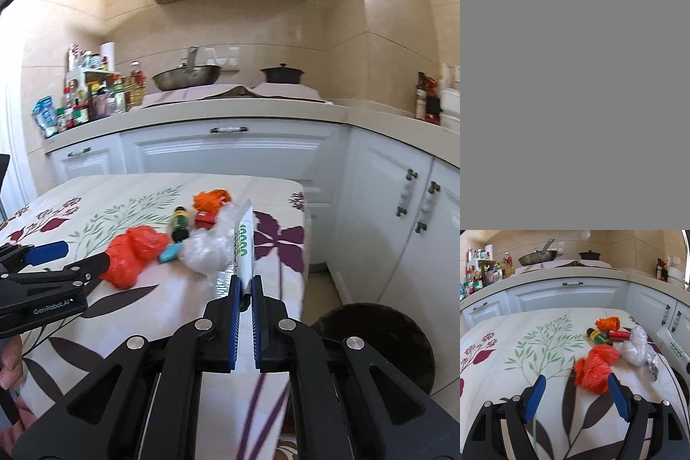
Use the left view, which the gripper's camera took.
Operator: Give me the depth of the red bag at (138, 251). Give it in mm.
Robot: approx. 209 mm
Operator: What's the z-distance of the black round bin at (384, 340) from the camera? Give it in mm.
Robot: approx. 340 mm
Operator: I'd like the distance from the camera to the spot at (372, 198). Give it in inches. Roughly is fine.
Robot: approx. 21 in
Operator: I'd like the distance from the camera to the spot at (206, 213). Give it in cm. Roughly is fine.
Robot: approx. 29 cm
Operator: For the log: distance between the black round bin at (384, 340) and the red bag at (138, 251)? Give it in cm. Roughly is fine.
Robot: approx. 49 cm
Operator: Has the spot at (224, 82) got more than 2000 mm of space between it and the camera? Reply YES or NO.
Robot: NO
